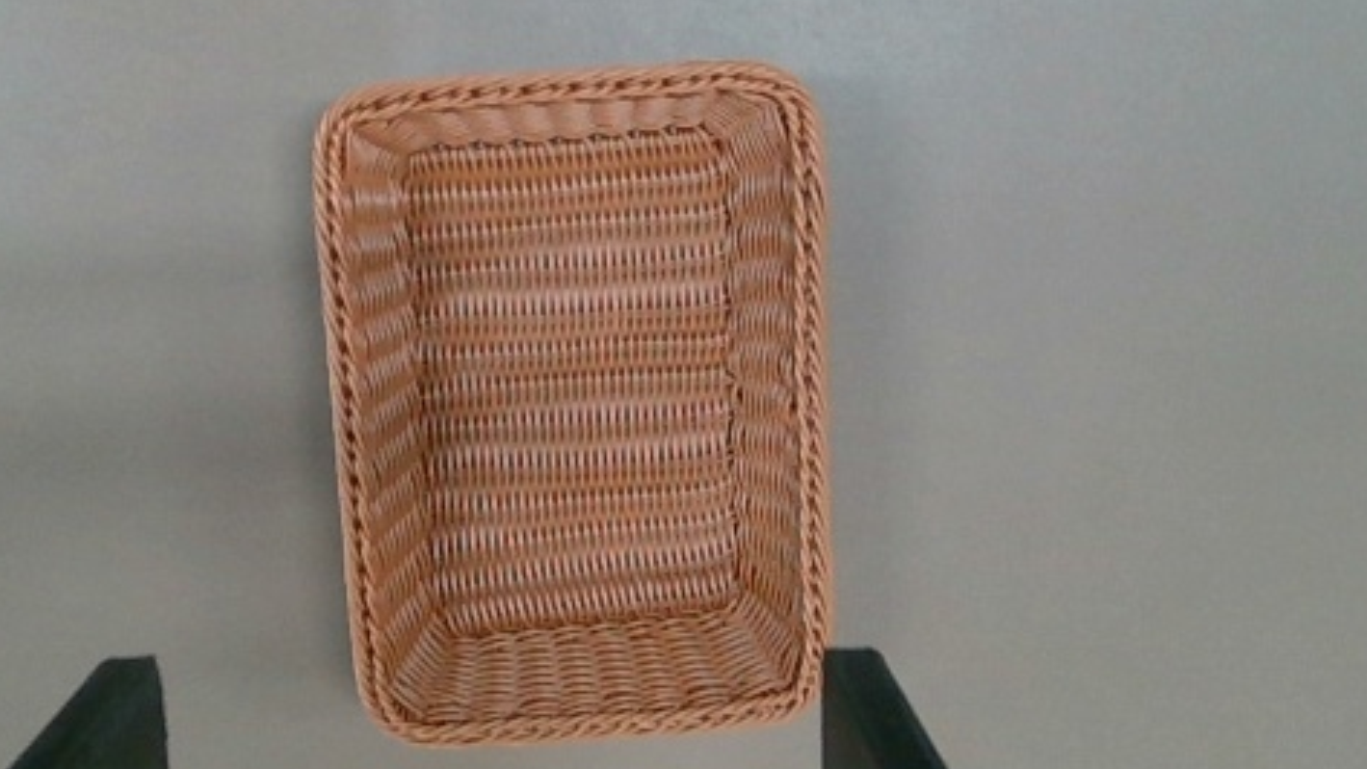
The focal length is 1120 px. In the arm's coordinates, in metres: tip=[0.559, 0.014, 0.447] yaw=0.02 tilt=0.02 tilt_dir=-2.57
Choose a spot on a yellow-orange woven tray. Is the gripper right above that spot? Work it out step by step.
Yellow-orange woven tray: pixel (570, 258)
Where the gripper would land: (552, 273)
Error right in the picture ≈ 0.009 m
Error up in the picture ≈ 0.008 m
Picture right, in the arm's axes = (cos(yaw), sin(yaw)) = (cos(0.02), sin(0.02)) = (1.000, 0.020)
Picture up, in the arm's axes = (-sin(yaw), cos(yaw)) = (-0.020, 1.000)
Move = error right · picture right + error up · picture up = 0.009 · (1.000, 0.020) + 0.008 · (-0.020, 1.000) = (0.009, 0.008) m
Goal = tip + move = (0.559, 0.014) + (0.009, 0.008) = (0.568, 0.022) m
Length of the move = √(0.009² + 0.008²) = 0.012 m
Lined up (within 0.02 m)? 0.012 < 0.02, so yes
